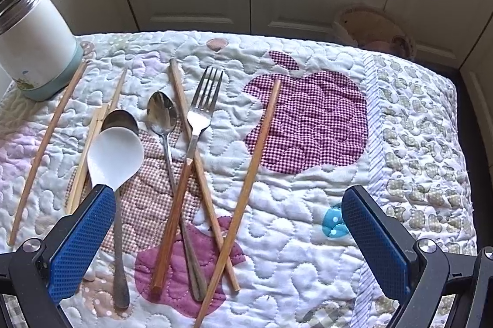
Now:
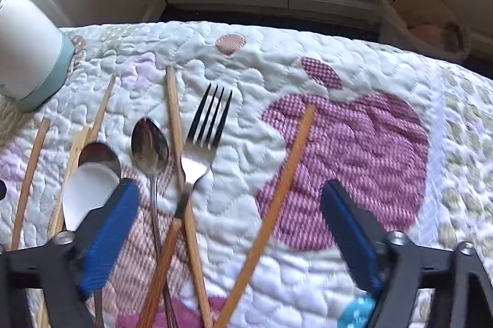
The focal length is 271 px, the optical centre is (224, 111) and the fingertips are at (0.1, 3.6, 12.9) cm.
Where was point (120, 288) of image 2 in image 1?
[140, 227]
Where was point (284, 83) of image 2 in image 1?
[257, 68]
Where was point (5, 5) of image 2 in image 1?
[38, 4]
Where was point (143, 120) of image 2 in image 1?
[157, 93]
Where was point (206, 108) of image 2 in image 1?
[203, 86]
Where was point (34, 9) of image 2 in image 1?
[57, 12]
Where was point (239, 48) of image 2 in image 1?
[224, 46]
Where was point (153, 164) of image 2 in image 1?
[165, 125]
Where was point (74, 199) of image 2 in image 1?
[98, 157]
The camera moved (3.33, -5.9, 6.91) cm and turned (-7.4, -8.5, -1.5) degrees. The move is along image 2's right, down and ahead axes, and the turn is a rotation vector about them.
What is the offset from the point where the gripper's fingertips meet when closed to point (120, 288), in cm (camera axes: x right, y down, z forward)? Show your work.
In image 1: (140, 227)
Lens distortion: too large to triangulate
Depth by eye: about 15.1 cm
Right of the camera: about -7.4 cm
Down from the camera: about 12.6 cm
From the fingertips = (right, down, depth) - fingertips = (-7.4, 12.6, 15.1) - (0.1, 3.6, 12.9) = (-7.5, 9.0, 2.2) cm
If I closed now, would that point be between the fingertips? no
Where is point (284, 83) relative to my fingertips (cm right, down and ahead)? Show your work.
In image 1: (257, 68)
Lens distortion: small
Without the rotation = (257, 68) rotated by (7.4, 8.5, 1.5) degrees = (302, 31)
Disparity in y = 31 - 83 = -52 px
Pixels from centre = 31 - 111 = -80 px
Depth = (focal length * move down - pixels from centre * move ahead) / disparity = (271 * (-5.9) - (-80) * 6.91) / (-52) = (-1598.9 - (-552.8)) / (-52) = -1046.1 / (-52) = 20.1 cm
Right of the camera = (x - centre x) * depth / focal length = (284 - 224) * 20.1 / 271 = 4.5 cm
Down from the camera = (y - centre y) * depth / focal length = (83 - 111) * 20.1 / 271 = -2.1 cm
From the fingertips = (right, down, depth) - fingertips = (4.5, -2.1, 20.1) - (0.1, 3.6, 12.9) = (4.4, -5.7, 7.2) cm
If I closed now, would that point be between the fingertips? no
